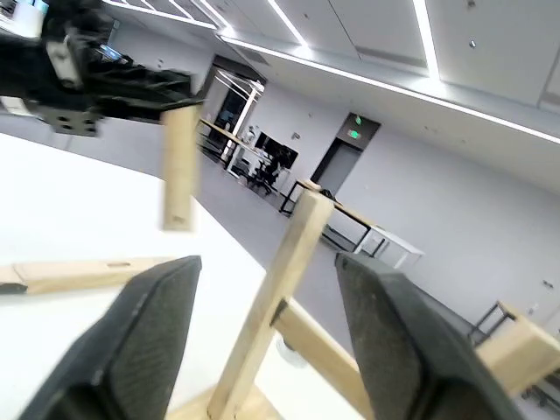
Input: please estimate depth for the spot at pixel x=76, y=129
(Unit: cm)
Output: about 21.1 cm
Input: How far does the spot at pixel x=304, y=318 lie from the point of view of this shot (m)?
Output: about 0.194 m
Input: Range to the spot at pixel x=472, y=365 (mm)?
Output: about 50 mm
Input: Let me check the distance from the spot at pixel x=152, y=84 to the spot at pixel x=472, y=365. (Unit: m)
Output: about 0.202 m
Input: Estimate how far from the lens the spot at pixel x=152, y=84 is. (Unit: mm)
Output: about 167 mm
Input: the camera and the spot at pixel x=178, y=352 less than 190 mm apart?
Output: yes
